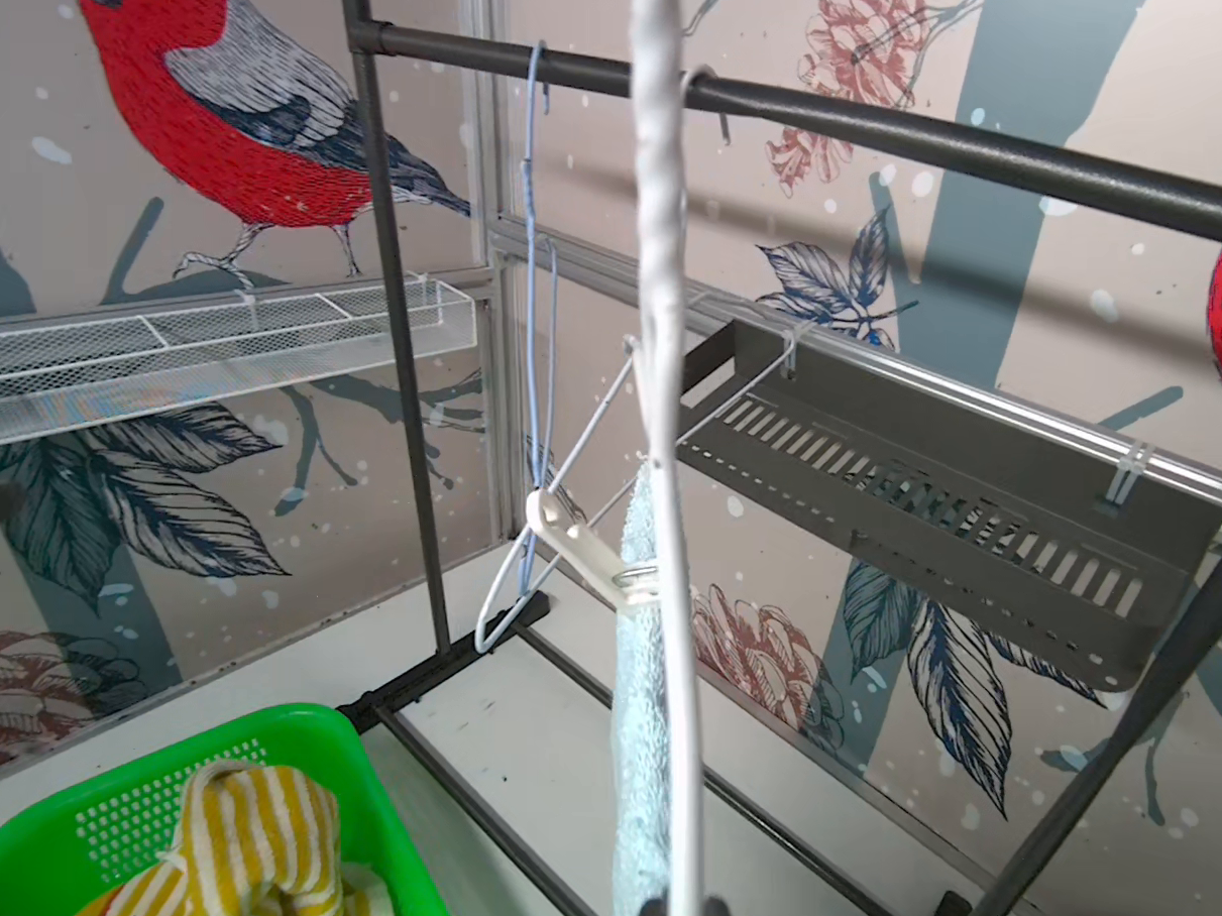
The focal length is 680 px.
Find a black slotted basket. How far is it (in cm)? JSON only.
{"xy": [840, 448], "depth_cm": 58.4}
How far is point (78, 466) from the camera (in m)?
0.655
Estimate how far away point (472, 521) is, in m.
1.053
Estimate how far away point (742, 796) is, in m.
0.709
